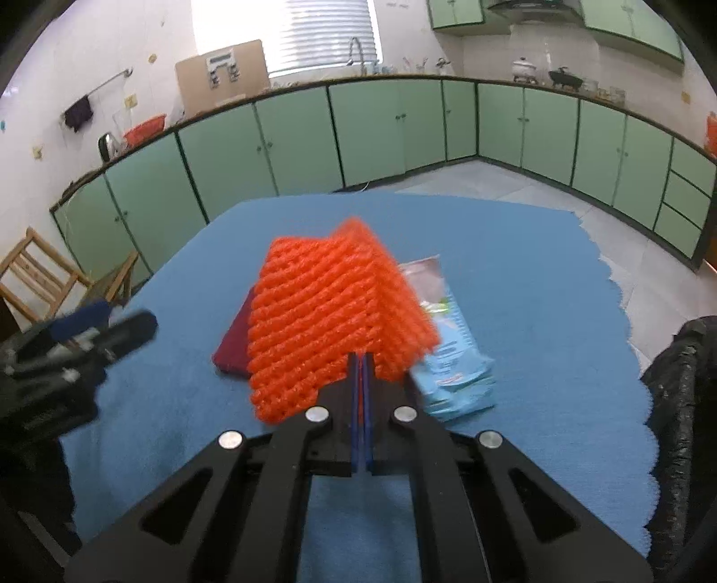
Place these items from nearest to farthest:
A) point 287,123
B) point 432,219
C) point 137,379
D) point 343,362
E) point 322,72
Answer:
point 343,362
point 137,379
point 432,219
point 287,123
point 322,72

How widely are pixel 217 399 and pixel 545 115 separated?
7.401 feet

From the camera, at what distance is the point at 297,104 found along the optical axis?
1216 millimetres

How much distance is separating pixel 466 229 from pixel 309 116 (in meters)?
1.417

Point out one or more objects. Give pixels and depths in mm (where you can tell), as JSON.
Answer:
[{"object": "black bag", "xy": [680, 389]}, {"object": "orange foam net sleeve", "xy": [328, 315]}, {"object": "light blue wrapper", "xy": [453, 358], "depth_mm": 146}, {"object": "blue tablecloth", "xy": [516, 268], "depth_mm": 228}]

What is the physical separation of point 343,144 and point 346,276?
161.4 centimetres

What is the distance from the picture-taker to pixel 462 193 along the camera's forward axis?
61.16 inches

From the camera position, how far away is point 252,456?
0.064 metres

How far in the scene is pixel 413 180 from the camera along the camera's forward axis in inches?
70.94

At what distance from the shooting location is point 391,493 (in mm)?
115

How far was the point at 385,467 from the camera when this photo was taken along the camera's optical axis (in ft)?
0.216

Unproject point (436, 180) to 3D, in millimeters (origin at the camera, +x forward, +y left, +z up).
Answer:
(1753, -532, 784)

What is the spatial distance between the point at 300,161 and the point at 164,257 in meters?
0.963

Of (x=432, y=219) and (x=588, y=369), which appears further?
(x=432, y=219)

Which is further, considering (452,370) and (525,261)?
(525,261)

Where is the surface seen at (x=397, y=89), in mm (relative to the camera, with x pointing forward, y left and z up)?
(1410, -242, 1324)

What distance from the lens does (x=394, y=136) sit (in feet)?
5.285

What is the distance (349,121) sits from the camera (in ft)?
4.636
